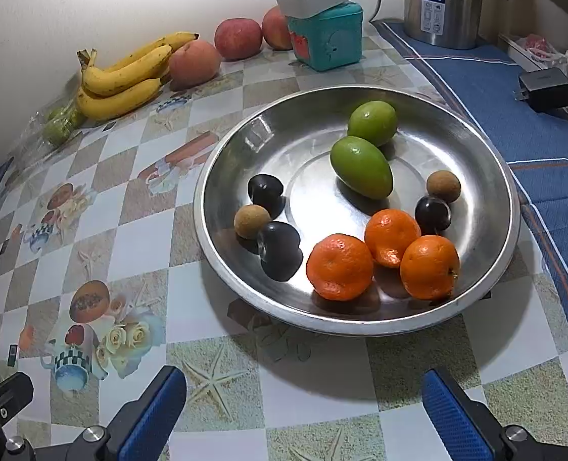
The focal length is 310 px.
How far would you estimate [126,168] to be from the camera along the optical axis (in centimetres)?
32.4

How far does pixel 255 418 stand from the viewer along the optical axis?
0.16 meters

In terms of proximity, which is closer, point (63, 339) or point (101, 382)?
point (101, 382)

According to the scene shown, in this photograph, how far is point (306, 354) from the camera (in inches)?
6.86

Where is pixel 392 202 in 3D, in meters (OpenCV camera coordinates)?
(0.082, -0.023, 0.225)

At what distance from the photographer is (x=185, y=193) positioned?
0.28m

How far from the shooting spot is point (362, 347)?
0.558ft

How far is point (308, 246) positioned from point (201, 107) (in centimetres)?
24.9

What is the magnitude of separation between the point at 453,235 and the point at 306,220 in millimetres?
108

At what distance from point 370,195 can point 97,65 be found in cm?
50.9

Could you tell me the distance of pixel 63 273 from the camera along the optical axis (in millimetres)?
260

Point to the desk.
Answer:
[333, 391]

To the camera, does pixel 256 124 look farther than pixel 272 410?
Yes

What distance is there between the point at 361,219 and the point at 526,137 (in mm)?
225

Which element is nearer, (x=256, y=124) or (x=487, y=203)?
(x=487, y=203)

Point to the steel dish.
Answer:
(494, 260)

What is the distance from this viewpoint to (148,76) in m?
0.40

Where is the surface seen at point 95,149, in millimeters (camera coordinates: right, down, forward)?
(-267, -127, 375)

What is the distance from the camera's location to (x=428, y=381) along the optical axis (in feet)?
0.30
